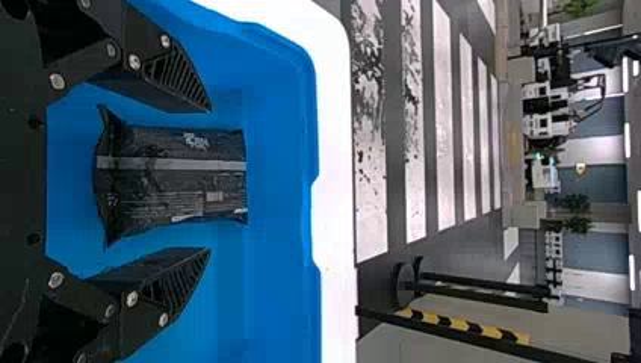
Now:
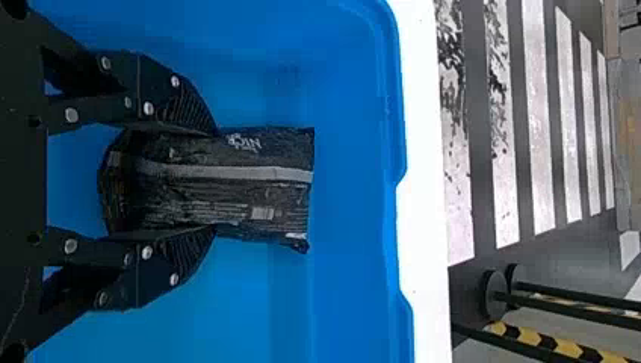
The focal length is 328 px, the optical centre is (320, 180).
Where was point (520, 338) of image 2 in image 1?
[424, 319]
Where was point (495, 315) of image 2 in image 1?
[404, 302]
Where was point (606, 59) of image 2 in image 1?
[498, 82]
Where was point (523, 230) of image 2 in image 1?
[429, 227]
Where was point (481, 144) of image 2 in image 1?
[396, 150]
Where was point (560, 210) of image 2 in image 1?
[459, 210]
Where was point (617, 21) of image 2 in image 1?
[506, 52]
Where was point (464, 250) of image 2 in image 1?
[379, 244]
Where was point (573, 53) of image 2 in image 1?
[472, 75]
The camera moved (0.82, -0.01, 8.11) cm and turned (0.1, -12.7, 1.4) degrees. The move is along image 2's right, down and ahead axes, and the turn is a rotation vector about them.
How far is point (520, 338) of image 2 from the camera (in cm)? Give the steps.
Match in image 1: (424, 319)
Lens distortion: small
Without the rotation = (424, 319) rotated by (-0.1, 12.7, -1.4) degrees = (516, 331)
Disparity in y = 331 − 338 = -7 px, too small to triangulate
Estimated depth ≈ 196.8 cm
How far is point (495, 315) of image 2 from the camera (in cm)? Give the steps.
Match in image 1: (404, 302)
Lens distortion: small
Without the rotation = (404, 302) rotated by (-0.1, 12.7, -1.4) degrees = (491, 310)
Disparity in y = 310 − 315 = -5 px, too small to triangulate
Estimated depth ≈ 209.4 cm
